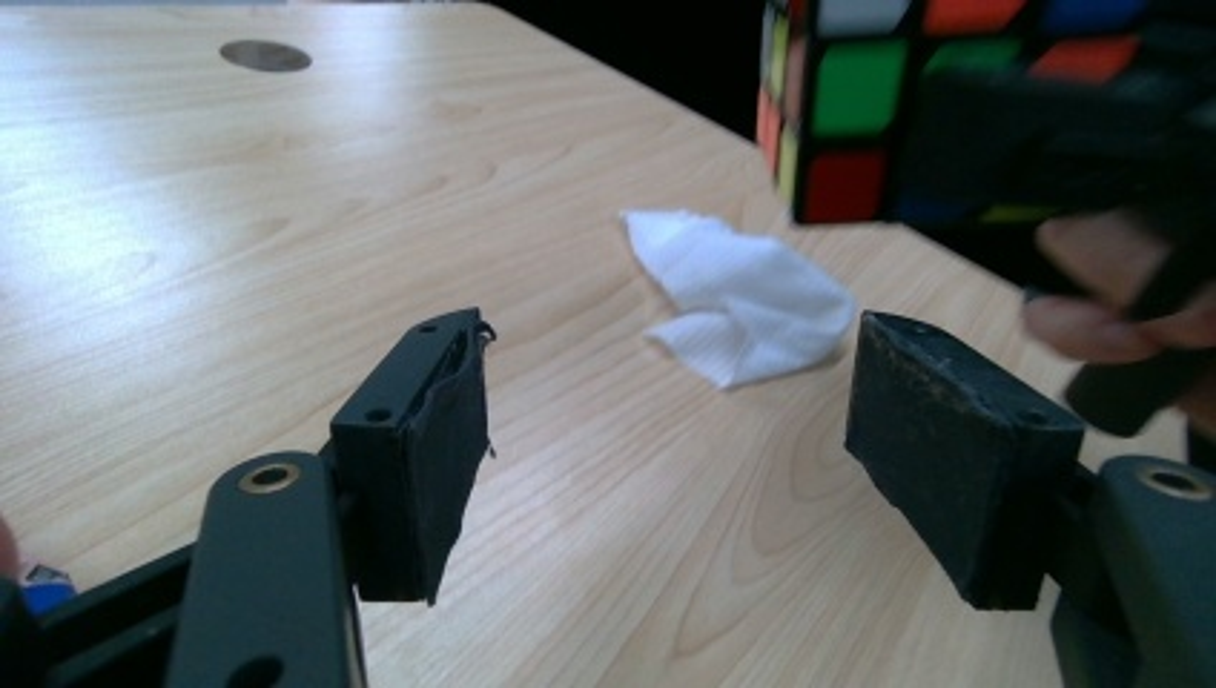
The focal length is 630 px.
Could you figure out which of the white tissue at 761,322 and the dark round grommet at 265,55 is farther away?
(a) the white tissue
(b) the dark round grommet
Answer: b
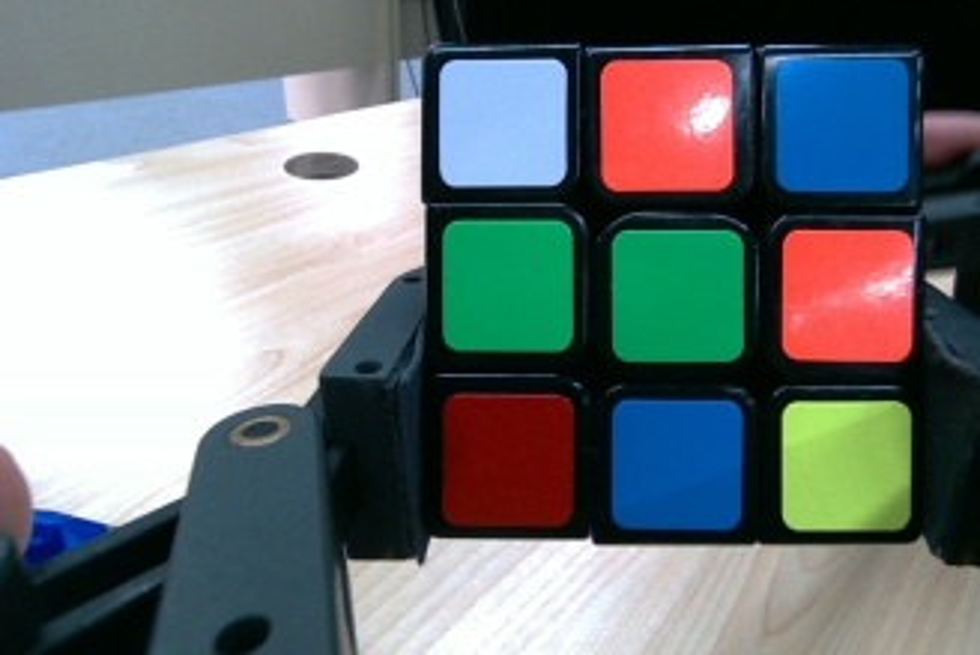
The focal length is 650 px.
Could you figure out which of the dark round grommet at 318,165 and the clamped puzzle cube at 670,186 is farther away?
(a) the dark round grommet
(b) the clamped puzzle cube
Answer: a
